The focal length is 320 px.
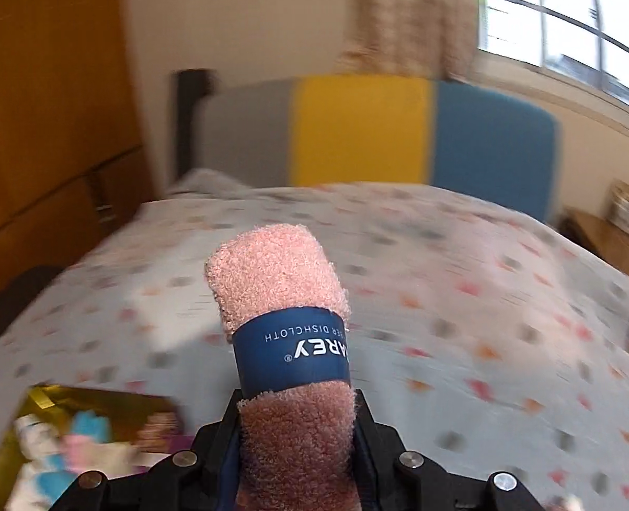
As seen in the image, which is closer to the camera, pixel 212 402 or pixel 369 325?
pixel 212 402

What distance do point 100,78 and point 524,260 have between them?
1.615 meters

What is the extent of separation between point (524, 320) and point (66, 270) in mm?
1053

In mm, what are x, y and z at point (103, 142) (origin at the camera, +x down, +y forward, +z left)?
(-544, 1127, 899)

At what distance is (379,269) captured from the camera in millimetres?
624

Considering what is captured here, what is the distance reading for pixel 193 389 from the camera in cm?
37.8

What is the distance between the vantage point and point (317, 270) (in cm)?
11.3

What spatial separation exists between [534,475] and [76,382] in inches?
26.51

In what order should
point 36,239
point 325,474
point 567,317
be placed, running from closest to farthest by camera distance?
point 325,474 < point 567,317 < point 36,239

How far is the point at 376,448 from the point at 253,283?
65 mm

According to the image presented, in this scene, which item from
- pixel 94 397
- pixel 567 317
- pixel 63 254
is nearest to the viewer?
pixel 94 397

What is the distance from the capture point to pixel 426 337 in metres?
0.463

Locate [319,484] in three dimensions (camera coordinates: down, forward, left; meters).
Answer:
(0.067, 0.078, -0.002)

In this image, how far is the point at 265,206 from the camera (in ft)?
2.759

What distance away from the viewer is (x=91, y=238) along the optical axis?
3.726 ft

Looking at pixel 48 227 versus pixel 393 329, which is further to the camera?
pixel 48 227

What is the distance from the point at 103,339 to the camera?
0.460 metres

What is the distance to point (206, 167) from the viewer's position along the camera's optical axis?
105.4 centimetres

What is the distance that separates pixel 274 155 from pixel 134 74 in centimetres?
97.2

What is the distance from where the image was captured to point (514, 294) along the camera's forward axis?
0.449 metres

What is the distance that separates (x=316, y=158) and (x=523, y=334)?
2.350ft

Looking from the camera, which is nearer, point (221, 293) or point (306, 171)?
point (221, 293)

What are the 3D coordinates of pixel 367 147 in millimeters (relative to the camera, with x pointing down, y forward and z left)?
(-304, 855, -147)
